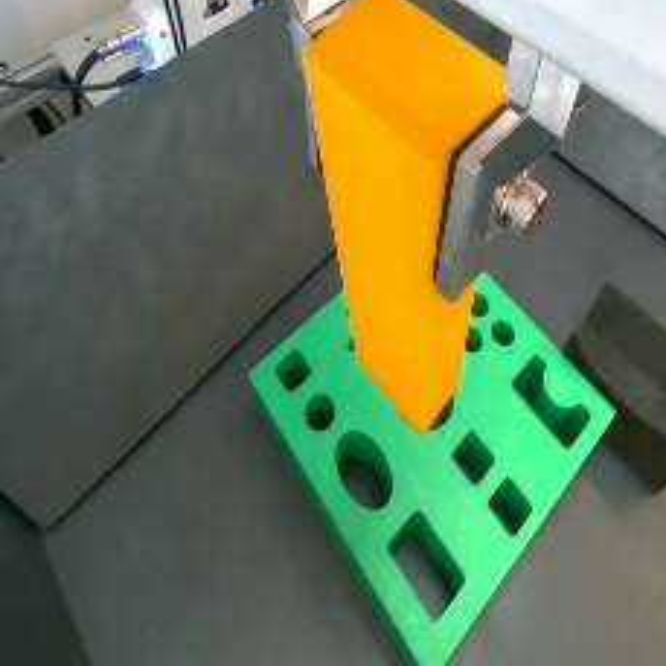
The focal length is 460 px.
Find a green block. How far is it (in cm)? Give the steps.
Pixel: (405, 492)
Edge pixels: (336, 527), (545, 338)
Apparent size = √((545 - 336)² + (527 - 338)²) = 282 px
Real size ≈ 22.6 cm
Depth = focal length · real size / apparent size = 460 · 22.6 / 282 = 36.9 cm
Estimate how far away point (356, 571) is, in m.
0.367
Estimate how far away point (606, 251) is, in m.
0.537
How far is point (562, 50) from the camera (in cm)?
7.3
